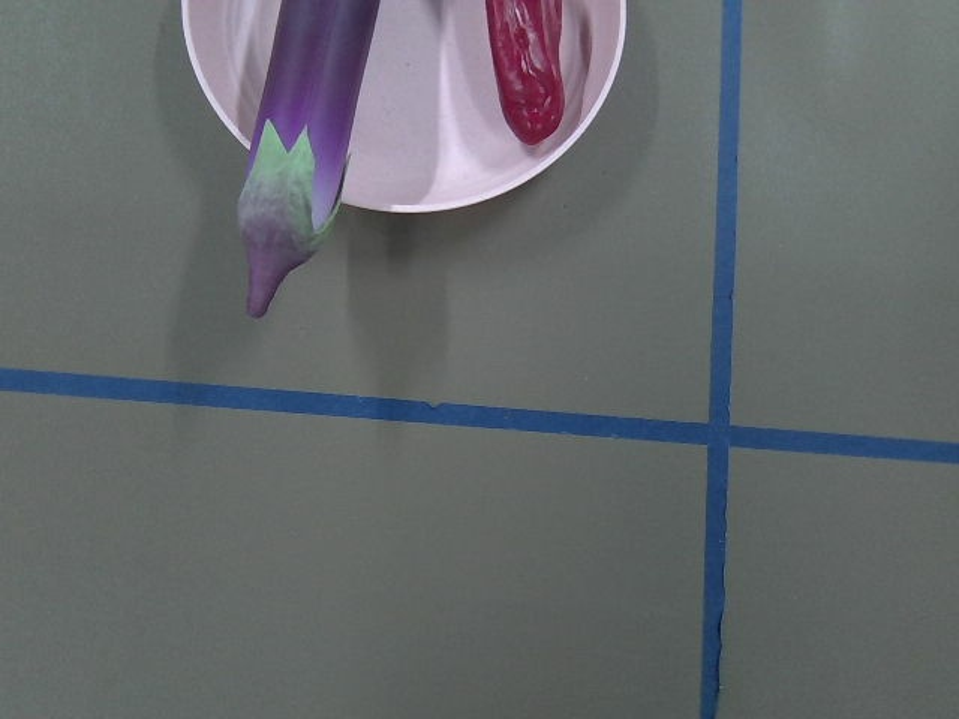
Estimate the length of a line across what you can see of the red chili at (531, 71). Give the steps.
Real size ≈ 2.8 cm
Edge pixels: (497, 73), (560, 71)
Apparent size = √((560 − 497)² + (73 − 71)²) = 63 px
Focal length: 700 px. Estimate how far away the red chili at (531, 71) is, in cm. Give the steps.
Depth = focal length × real size / apparent size = 700 × 2.8 / 63 = 31.1 cm
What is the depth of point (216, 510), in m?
0.310
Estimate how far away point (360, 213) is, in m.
0.328
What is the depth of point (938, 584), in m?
0.325
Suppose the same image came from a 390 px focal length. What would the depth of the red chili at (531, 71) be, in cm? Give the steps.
Depth = focal length × real size / apparent size = 390 × 2.8 / 63 = 17.3 cm
